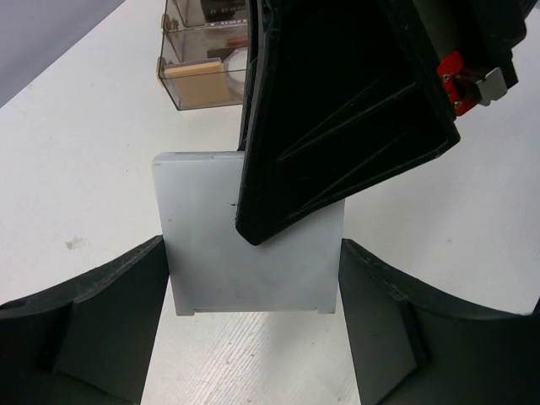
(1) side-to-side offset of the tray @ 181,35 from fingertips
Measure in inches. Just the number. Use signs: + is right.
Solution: -4.7
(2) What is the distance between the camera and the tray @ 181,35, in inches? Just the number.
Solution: 18.8
